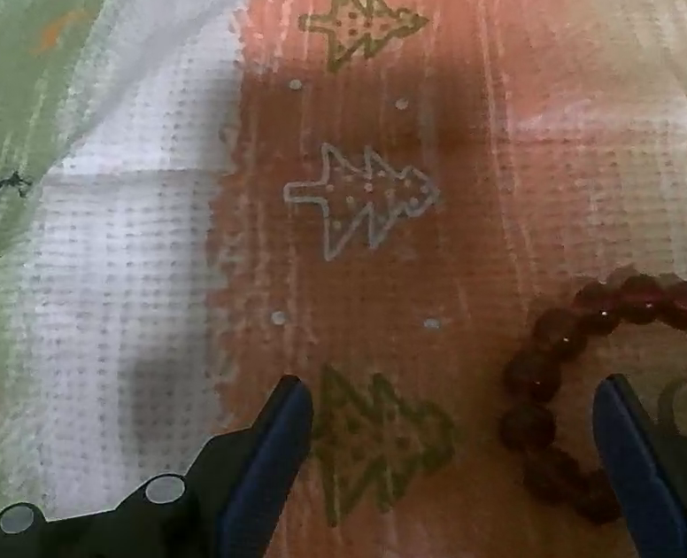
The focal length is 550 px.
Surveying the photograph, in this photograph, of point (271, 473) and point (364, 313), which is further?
point (364, 313)

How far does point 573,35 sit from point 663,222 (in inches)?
2.78

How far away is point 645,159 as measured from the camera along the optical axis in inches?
5.42

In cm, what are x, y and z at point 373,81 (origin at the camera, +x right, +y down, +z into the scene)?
(0.8, -6.0, 15.9)

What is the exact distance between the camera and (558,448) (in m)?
0.118

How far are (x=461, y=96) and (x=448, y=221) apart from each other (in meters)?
0.041

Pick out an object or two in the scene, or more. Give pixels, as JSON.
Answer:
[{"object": "red bead bracelet", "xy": [637, 390]}]

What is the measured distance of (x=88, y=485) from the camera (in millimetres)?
131

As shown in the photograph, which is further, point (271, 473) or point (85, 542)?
point (271, 473)

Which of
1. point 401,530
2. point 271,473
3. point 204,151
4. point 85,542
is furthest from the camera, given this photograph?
point 204,151

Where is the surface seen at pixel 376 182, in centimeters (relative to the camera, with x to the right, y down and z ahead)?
(0.9, -2.6, 14.8)

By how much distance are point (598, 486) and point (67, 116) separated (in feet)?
0.669

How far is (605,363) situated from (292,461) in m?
0.079

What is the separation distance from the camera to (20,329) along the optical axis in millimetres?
151

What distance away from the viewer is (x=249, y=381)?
0.134 meters

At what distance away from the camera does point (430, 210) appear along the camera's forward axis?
143mm

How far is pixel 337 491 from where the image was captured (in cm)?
12.2

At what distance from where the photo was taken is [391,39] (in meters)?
0.163
